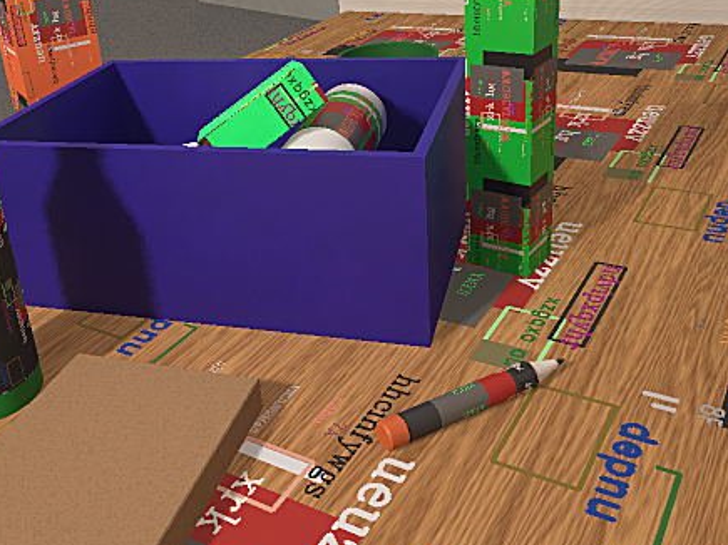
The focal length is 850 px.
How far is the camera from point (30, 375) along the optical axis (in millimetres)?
476

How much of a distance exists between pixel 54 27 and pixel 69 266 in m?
0.226

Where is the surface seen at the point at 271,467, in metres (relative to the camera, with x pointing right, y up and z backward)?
(-0.046, -0.095, -0.426)

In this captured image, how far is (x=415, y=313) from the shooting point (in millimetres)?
501

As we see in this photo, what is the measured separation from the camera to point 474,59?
0.523 metres

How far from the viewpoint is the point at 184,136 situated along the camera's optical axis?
2.293 ft

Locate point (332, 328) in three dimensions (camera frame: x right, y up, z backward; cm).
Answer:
(-2.0, -3.3, -52.0)

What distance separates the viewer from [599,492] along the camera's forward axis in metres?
0.406

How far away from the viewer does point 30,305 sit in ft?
1.876

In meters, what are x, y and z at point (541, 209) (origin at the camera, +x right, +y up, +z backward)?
(0.115, 0.042, -0.568)

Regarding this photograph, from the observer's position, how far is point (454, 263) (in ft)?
1.956

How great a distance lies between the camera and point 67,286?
556 mm

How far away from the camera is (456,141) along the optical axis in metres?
0.569
